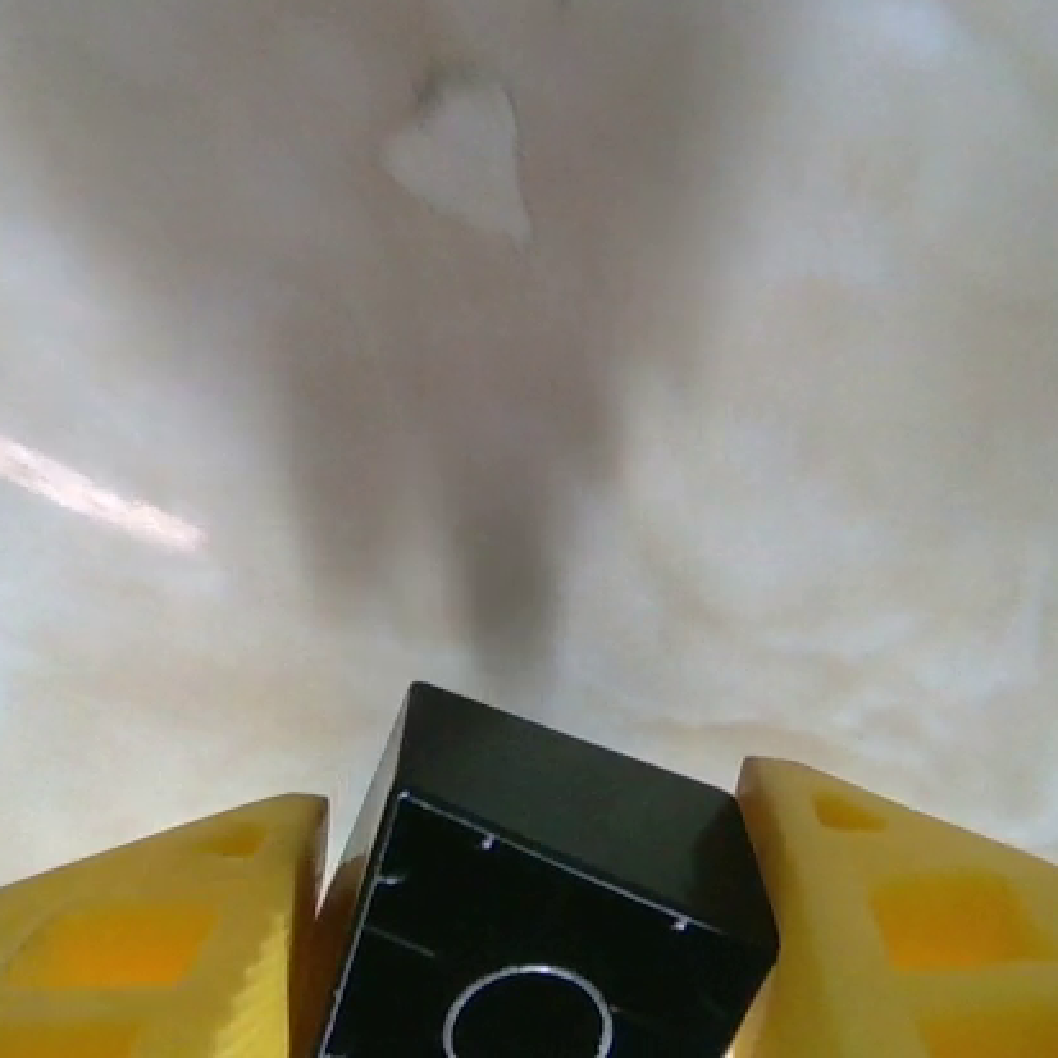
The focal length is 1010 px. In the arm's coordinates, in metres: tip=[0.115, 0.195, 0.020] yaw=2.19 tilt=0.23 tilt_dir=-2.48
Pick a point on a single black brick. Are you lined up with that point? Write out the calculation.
Single black brick: at (539, 890)
Going straight down, the gripper lands at: (506, 834)
Offset right in the picture: about 0.002 m
Offset up in the picture: about 0.008 m (measured parallel to the ground, though from here the point appears below the landing spot)
Picture right, in the arm's axes = (cos(yaw), sin(yaw)) = (cos(2.19), sin(2.19)) = (-0.580, 0.814)
Picture up, in the arm's axes = (-sin(yaw), cos(yaw)) = (-0.814, -0.580)
Move = offset right * picture right + offset up * picture up = 0.002 * (-0.580, 0.814) + 0.008 * (-0.814, -0.580) = (-0.008, -0.003) m
Goal = tip + move = (0.115, 0.195) + (-0.008, -0.003) = (0.107, 0.192) m
Distance to move = sqrt((-0.008)^2 + (-0.003)^2) = 0.009 m
Lined up (within 0.02 m)? 0.009 < 0.02, so yes
